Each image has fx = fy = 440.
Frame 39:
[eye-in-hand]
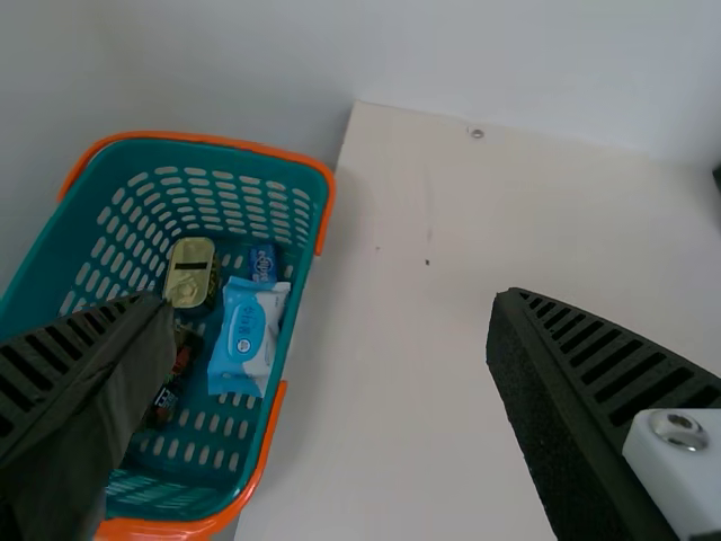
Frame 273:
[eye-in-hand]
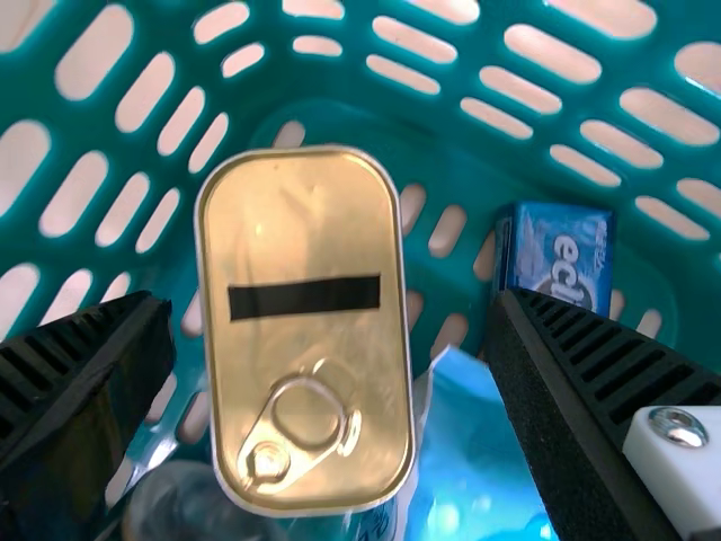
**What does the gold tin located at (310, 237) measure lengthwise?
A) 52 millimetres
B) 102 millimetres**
B

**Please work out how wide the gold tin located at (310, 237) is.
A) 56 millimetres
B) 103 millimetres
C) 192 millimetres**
A

